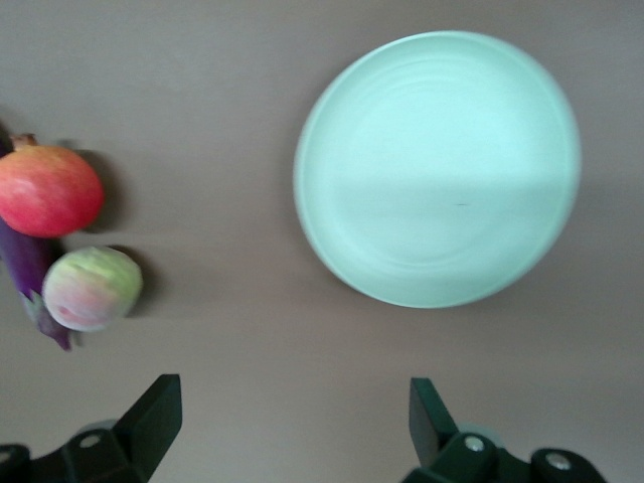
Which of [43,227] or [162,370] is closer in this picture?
[43,227]

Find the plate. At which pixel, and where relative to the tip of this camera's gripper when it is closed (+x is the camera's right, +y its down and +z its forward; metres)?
[437, 167], offset (0.108, -0.125, 0.173)

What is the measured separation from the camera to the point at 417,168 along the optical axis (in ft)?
1.110

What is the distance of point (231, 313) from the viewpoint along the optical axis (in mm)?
395

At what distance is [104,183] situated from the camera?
0.364 m

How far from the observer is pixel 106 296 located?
1.095 ft

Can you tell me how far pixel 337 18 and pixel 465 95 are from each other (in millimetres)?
121

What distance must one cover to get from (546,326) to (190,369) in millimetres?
366

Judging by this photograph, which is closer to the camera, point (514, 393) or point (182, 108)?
point (182, 108)

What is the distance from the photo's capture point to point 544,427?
40.5 centimetres

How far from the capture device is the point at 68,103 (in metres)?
0.344

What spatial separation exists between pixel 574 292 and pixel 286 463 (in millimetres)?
355

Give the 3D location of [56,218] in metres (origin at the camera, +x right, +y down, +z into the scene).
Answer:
(-0.216, -0.020, 0.311)

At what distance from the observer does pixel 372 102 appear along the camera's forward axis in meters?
0.321

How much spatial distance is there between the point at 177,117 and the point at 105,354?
0.268 m

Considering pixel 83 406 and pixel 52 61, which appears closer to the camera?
pixel 52 61

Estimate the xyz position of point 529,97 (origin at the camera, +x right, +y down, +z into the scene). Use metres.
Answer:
(0.163, -0.116, 0.306)

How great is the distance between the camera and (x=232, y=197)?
36.1cm
